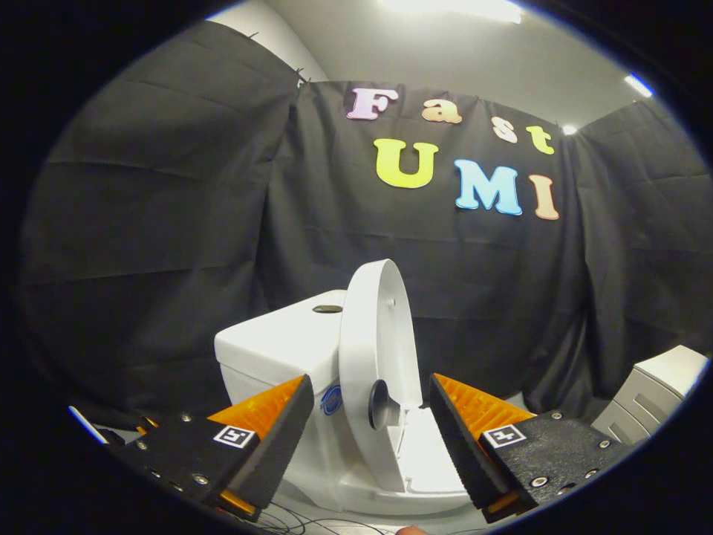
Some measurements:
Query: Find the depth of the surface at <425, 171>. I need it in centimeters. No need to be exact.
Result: 111 centimeters.
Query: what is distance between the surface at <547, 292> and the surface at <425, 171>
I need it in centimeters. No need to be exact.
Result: 98 centimeters.
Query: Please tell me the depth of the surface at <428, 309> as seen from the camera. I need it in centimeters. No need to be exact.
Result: 104 centimeters.
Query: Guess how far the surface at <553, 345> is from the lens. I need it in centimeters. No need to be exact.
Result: 94 centimeters.
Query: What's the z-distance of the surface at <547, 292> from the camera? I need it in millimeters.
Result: 994 millimeters.
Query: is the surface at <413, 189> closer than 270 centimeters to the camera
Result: Yes.
